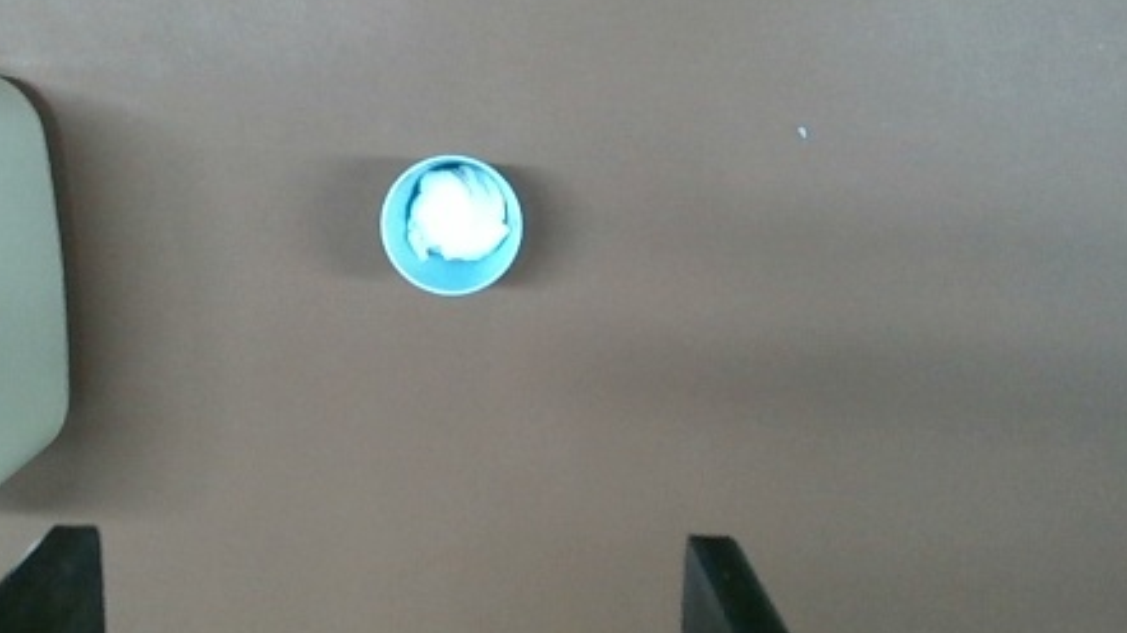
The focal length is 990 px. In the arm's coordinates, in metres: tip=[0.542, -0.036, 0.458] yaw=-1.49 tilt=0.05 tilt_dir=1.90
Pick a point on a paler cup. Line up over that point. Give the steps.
Paler cup: pixel (455, 225)
Where the gripper would land: (475, 245)
Gap right in the picture ≈ -0.012 m
Gap up in the picture ≈ 0.012 m
Picture right, in the arm's axes = (cos(yaw), sin(yaw)) = (cos(-1.49), sin(-1.49)) = (0.081, -0.997)
Picture up, in the arm's axes = (-sin(yaw), cos(yaw)) = (0.997, 0.081)
Move = gap right * picture right + gap up * picture up = -0.012 * (0.081, -0.997) + 0.012 * (0.997, 0.081) = (0.011, 0.013) m
Goal = tip + move = (0.542, -0.036) + (0.011, 0.013) = (0.553, -0.023) m
Length of the move = sqrt(0.011^2 + 0.013^2) = 0.017 m
Lined up to begin with (within 0.02 m)? 0.017 < 0.02, so yes
